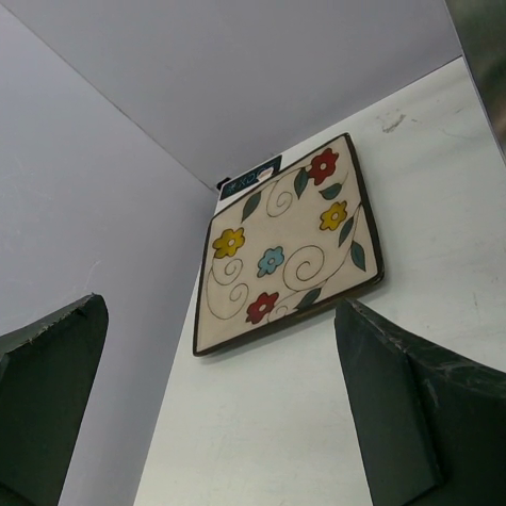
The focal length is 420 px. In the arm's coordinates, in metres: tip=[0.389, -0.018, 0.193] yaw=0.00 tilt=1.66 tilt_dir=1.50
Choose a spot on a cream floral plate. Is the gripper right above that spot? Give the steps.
Cream floral plate: at (295, 245)
Where the gripper would land: (421, 458)
Offset right in the image ≈ -0.057 m
Offset up in the image ≈ 0.220 m
Image right, in the arm's axes = (cos(yaw), sin(yaw)) = (cos(0.00), sin(0.00)) = (1.000, 0.000)
Image up, in the arm's axes = (-sin(yaw), cos(yaw)) = (0.000, 1.000)
Move = offset right × image right + offset up × image up = -0.057 × (1.000, 0.000) + 0.220 × (0.000, 1.000) = (-0.057, 0.220) m
Target = tip + move = (0.389, -0.018) + (-0.057, 0.220) = (0.332, 0.202) m
Distance to move = √((-0.057)² + 0.220²) = 0.227 m
Lined up (within 0.02 m)? 0.227 ≥ 0.02, so no
